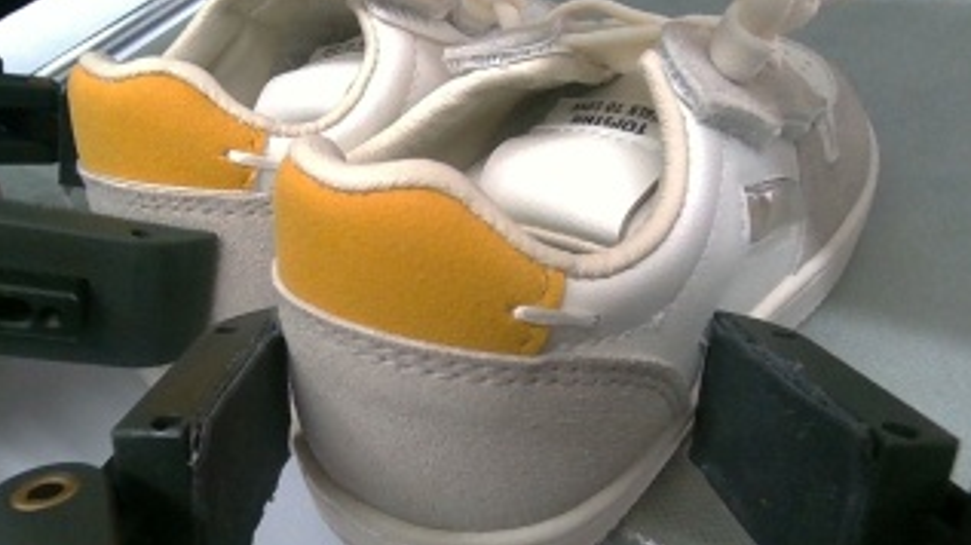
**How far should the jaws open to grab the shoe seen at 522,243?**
The physical width of the shoe seen at 522,243 comes out to 0.074 meters.

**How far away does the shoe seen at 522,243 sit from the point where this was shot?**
The distance between the lens and the shoe seen at 522,243 is 0.078 meters.

